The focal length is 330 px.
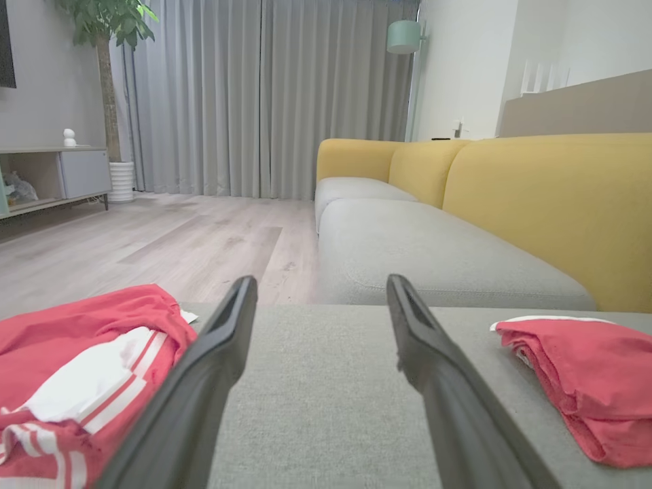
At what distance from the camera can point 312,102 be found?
3.491 m

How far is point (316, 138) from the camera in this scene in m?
3.584

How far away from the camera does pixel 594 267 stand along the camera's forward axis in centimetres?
75.5

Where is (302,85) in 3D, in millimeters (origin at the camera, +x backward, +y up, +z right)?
(-3444, 1618, -238)

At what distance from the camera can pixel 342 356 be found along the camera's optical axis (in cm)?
34.4

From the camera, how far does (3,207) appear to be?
169.2 cm

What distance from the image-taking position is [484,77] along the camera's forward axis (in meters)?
1.971

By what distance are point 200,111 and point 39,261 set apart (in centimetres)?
241.3

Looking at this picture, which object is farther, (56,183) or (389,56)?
(389,56)

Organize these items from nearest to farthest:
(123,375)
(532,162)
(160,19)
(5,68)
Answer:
1. (123,375)
2. (532,162)
3. (5,68)
4. (160,19)

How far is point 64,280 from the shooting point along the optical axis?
1.356m

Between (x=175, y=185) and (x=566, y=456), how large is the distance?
12.840 ft

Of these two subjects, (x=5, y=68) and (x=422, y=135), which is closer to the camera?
(x=5, y=68)

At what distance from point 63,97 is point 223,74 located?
1.435m

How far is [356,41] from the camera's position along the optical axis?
335.4 centimetres

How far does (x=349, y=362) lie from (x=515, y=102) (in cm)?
183.2

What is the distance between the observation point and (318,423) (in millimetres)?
256

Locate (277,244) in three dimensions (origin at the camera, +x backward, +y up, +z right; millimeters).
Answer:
(-2020, -3, -294)

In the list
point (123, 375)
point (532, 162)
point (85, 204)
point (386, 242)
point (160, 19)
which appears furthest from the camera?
point (160, 19)

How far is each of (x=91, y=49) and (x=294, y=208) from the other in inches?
87.39

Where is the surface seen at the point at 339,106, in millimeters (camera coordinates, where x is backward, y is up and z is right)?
(-3515, 1430, 138)

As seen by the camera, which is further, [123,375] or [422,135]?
[422,135]

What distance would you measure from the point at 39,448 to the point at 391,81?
384.7 centimetres
